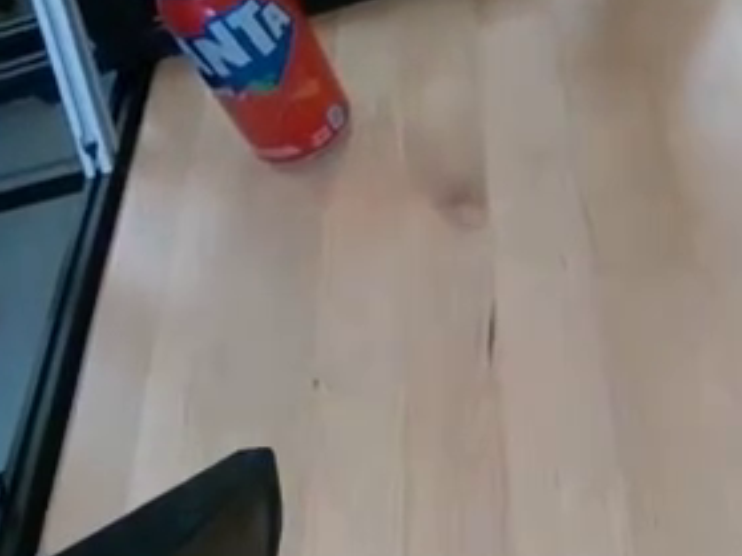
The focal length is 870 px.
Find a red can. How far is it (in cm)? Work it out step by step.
Location: (232, 9)
Edge pixels: (197, 69), (303, 14)
Apparent size = sqrt((303 - 197)^2 + (69 - 14)^2) = 119 px
Actual size: about 6.1 cm
Depth = focal length * actual size / apparent size = 870 * 6.1 / 119 = 44.6 cm
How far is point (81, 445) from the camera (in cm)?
43.9
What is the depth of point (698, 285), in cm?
38.8
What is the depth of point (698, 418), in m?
0.354
